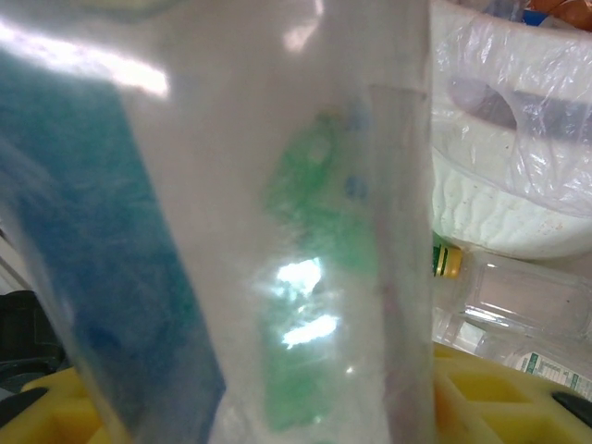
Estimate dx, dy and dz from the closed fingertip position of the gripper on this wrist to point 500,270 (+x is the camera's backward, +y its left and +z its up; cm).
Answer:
(-21.1, -17.4, -0.7)

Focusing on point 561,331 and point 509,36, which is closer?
point 509,36

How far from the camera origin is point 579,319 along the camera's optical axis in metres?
0.283

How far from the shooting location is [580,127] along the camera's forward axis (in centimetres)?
12.6

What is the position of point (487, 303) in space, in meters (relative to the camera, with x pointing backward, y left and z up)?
(-0.299, -0.160, -0.068)

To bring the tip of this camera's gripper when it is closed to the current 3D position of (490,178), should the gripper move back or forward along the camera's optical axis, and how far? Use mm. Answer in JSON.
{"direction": "forward", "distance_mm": 76}

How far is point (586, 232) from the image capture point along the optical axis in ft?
0.784

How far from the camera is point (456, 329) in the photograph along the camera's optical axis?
0.341 m

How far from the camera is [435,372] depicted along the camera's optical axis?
7.1 cm

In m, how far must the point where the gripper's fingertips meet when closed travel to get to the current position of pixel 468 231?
0.247

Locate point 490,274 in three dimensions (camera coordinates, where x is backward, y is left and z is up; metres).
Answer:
(-0.305, -0.166, -0.044)

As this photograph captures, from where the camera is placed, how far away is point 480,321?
317 millimetres

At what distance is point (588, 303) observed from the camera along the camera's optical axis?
0.929 feet

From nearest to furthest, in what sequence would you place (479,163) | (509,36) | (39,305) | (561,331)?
(509,36) → (479,163) → (561,331) → (39,305)

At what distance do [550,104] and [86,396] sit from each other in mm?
154

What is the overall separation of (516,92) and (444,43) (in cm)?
3.0

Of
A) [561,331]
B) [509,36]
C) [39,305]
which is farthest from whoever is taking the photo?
[39,305]

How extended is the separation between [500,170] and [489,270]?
0.575ft

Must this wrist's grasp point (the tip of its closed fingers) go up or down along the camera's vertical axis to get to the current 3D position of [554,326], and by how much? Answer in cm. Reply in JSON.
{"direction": "down", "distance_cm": 4.9}

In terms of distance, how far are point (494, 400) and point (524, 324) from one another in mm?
270

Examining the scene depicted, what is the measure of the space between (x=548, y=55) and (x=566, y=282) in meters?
0.249

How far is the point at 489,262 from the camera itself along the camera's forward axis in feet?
1.013

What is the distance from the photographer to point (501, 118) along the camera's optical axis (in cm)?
13.8

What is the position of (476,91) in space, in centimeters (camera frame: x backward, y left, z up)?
(-13.5, -6.8, 4.9)

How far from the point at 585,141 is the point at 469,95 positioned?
0.144 ft

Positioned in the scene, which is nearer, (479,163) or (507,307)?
(479,163)
